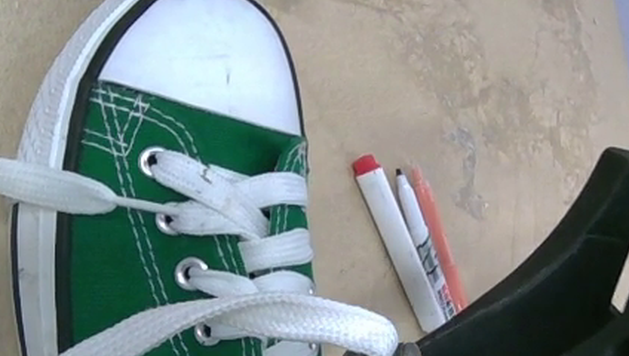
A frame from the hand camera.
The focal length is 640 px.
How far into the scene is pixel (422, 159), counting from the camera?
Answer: About 347 mm
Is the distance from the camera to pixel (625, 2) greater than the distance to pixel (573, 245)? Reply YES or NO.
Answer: YES
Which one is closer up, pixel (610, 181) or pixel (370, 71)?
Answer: Pixel (610, 181)
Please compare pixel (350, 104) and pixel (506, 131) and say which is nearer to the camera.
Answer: Pixel (350, 104)
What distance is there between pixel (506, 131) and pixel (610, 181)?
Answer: About 246 mm
